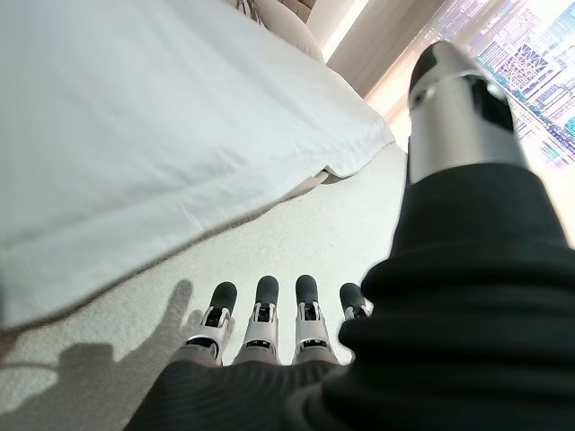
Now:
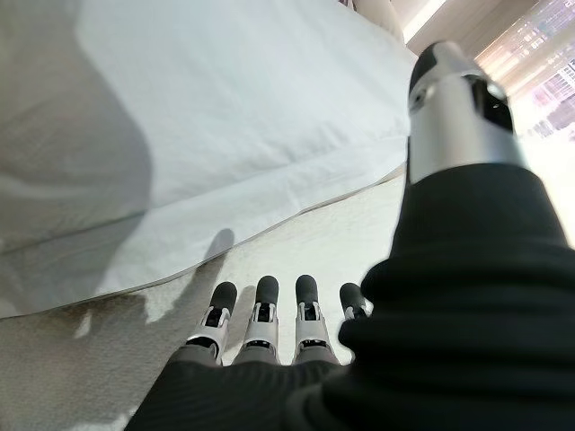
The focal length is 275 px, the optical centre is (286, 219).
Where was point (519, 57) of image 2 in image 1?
hidden
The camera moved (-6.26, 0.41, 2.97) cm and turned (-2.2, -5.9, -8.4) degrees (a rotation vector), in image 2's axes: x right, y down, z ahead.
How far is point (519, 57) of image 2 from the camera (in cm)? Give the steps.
Same point in image 1: hidden, so can't triangulate
Depth by eye: about 95.1 cm
